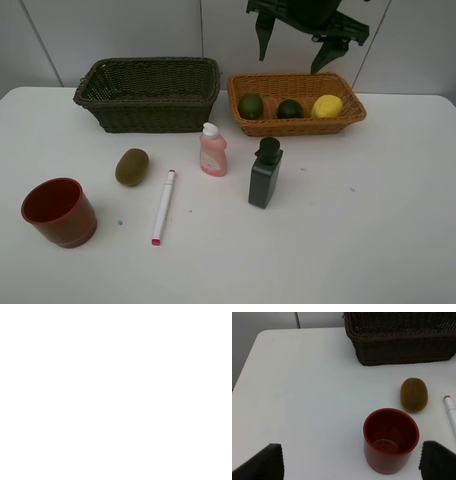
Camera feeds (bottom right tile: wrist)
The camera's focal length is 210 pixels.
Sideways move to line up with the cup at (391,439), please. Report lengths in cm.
8.3 cm right
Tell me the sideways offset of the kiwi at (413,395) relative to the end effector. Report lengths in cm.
13.8 cm right
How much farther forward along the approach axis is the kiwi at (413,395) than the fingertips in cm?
30.2 cm
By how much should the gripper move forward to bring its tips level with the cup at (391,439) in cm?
23.3 cm
